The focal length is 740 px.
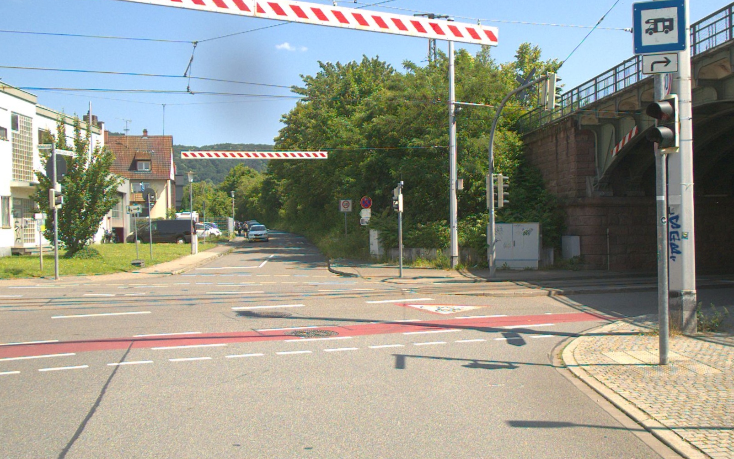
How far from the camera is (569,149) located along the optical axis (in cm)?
2981

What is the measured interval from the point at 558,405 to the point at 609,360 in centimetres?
247

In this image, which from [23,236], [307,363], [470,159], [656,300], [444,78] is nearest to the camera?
[307,363]

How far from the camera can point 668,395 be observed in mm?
7119

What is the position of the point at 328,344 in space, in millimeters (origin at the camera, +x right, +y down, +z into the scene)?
(-562, 1578, 10633)

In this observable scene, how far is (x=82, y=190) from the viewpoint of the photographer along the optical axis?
104 feet

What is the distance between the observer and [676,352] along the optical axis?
952 cm

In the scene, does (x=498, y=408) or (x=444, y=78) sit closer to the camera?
(x=498, y=408)

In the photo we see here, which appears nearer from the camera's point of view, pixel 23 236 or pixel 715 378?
pixel 715 378

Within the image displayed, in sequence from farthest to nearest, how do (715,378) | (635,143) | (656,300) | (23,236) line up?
(23,236)
(635,143)
(656,300)
(715,378)

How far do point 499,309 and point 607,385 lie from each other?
7.37 metres

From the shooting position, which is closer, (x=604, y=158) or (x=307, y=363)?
(x=307, y=363)

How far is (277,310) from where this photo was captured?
14736 mm

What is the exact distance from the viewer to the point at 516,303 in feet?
53.1

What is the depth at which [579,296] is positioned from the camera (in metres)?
17.6

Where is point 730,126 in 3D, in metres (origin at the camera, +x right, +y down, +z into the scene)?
(12.42, -3.34, 25.10)

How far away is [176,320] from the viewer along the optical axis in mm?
13216

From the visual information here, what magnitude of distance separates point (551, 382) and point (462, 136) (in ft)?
79.3

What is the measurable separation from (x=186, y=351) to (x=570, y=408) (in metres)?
5.27

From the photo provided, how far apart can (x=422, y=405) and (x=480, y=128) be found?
2503 cm

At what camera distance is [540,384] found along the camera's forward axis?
7880 mm

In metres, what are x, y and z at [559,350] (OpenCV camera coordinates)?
(2.75, 1.65, 10.53)

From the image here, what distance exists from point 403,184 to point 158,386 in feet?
87.2
